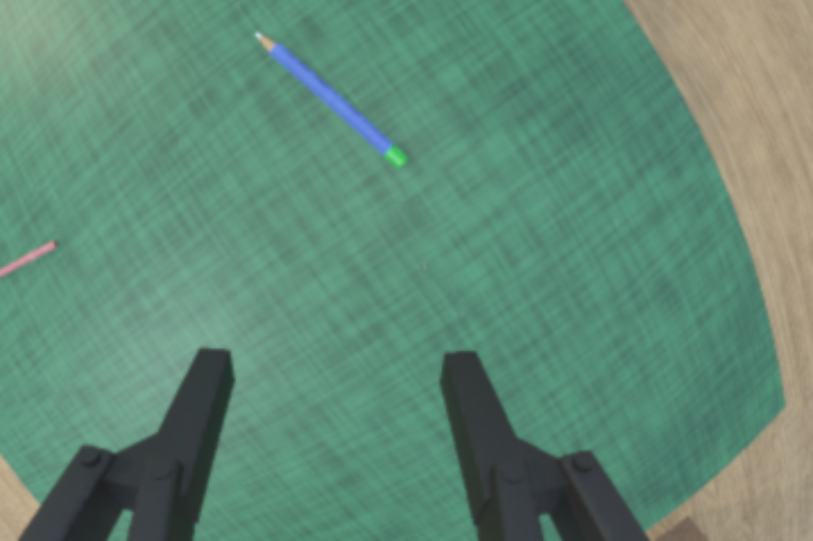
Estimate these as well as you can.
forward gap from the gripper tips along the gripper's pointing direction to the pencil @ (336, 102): 15 centimeters.
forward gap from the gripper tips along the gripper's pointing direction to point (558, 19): 16 centimeters.
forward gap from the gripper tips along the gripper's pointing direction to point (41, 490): 8 centimeters.
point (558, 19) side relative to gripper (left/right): Right.
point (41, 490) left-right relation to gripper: Left.
